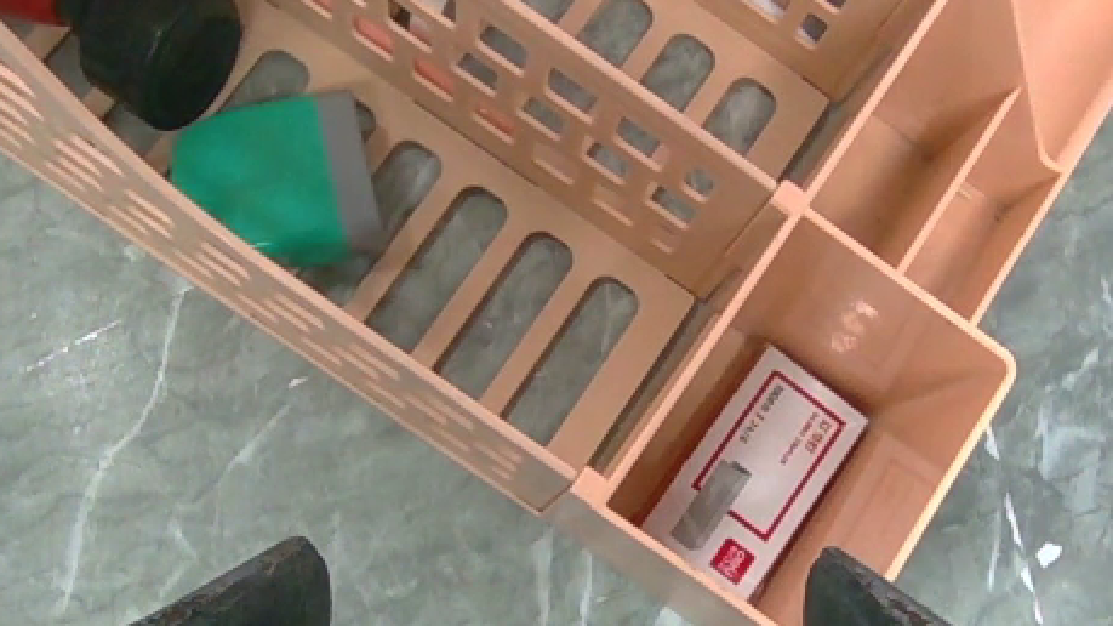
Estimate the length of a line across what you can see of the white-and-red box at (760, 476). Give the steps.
Actual size ≈ 3.7 cm
Opposite edges: (703, 435), (808, 510)
Apparent size = √((808 − 703)² + (510 − 435)²) = 129 px
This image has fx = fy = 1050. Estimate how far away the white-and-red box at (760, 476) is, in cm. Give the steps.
Distance = focal length × actual size / apparent size = 1050 × 3.7 / 129 = 30.1 cm
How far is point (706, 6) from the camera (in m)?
0.328
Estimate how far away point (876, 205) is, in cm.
32.3
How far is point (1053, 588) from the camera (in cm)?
32.7
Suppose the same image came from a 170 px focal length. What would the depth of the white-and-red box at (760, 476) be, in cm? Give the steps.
Distance = focal length × actual size / apparent size = 170 × 3.7 / 129 = 4.9 cm
